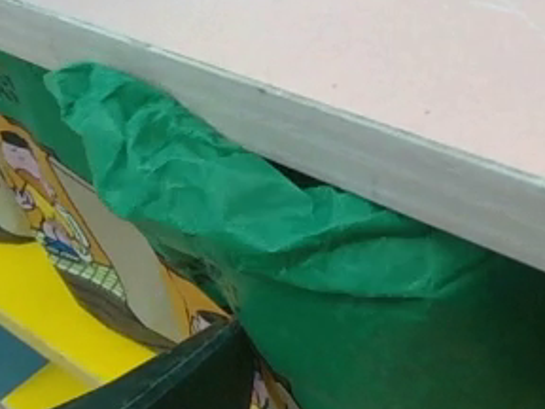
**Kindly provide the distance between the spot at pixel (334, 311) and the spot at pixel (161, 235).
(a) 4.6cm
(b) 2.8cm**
b

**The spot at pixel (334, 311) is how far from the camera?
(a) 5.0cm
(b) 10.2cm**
b

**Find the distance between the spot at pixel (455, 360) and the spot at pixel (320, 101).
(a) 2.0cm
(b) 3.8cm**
b

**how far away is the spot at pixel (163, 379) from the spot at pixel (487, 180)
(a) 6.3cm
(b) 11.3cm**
a

